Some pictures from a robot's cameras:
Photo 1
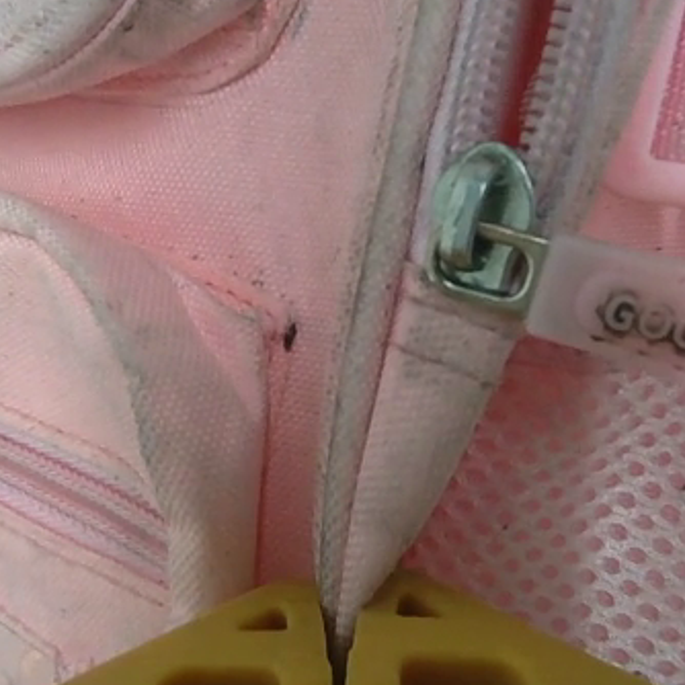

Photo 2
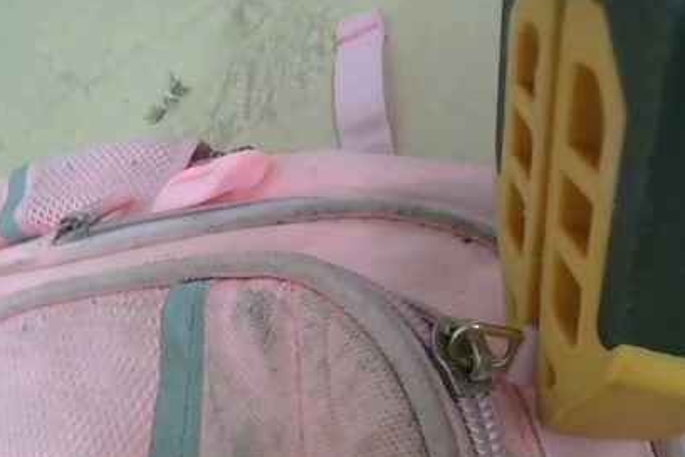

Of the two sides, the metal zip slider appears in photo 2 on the right.
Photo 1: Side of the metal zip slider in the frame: right.
